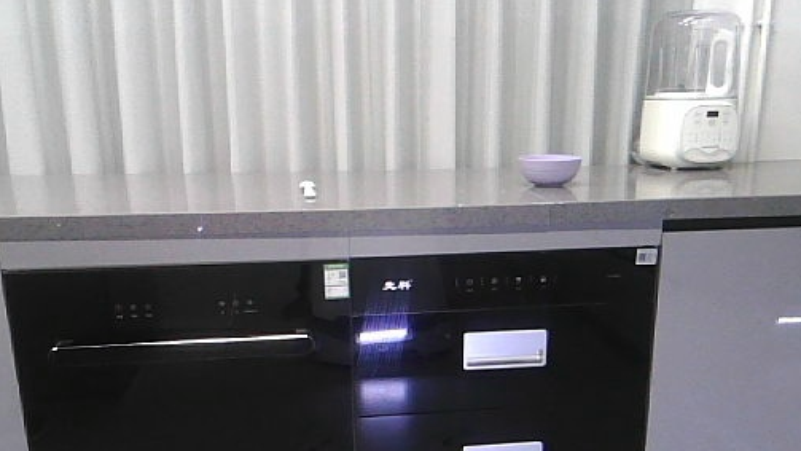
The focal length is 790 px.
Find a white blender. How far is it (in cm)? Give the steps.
Location: (690, 105)
Edges: (685, 166), (690, 12)
Span in the image = sqrt((690 - 685)**2 + (166 - 12)**2) = 154 px
True span ~ 36.3 cm
Distance from the camera = focal length * true span / span in the image = 790 * 36.3 / 154 = 186.2 cm
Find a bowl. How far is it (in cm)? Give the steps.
Location: (542, 169)
Edges: (521, 170), (577, 170)
Span in the image = 577 - 521 = 56 px
True span ~ 11.5 cm
Distance from the camera = focal length * true span / span in the image = 790 * 11.5 / 56 = 162.2 cm
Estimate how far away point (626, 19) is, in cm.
196.4
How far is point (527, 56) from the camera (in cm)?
206.1
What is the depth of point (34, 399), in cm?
140.7
